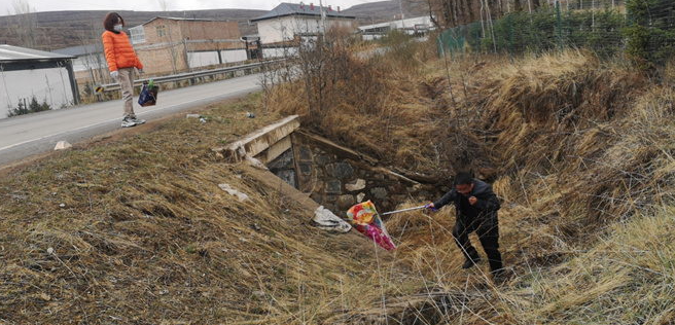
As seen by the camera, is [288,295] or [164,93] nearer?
[288,295]

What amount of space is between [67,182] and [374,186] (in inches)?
232

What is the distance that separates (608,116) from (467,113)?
2830 mm

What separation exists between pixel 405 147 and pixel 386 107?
1.34 metres

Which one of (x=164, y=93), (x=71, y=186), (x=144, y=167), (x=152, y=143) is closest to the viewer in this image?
(x=71, y=186)

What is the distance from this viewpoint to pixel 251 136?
7.52m

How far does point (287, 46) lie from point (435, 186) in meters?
4.25

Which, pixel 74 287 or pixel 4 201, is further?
pixel 4 201

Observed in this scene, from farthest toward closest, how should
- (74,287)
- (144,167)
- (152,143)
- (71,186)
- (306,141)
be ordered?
(306,141)
(152,143)
(144,167)
(71,186)
(74,287)

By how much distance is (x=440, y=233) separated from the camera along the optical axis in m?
7.65

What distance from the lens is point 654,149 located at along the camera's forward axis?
5487 mm

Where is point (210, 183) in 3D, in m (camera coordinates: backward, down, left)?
(-5.64, 0.23, 1.38)

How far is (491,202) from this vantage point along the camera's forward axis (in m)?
5.38

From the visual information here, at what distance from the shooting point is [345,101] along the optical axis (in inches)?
421

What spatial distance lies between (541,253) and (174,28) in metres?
61.7

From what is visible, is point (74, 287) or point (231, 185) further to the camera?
point (231, 185)

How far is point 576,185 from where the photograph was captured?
6.17m

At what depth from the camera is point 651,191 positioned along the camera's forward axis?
4773 mm

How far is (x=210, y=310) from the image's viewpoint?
3.47m

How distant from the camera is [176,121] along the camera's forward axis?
26.7ft

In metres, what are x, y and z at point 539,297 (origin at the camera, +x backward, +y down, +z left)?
(-3.22, 0.85, -1.28)

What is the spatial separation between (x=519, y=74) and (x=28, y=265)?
30.3 ft

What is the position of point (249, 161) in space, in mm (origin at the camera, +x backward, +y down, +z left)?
(-6839, -7, 1158)
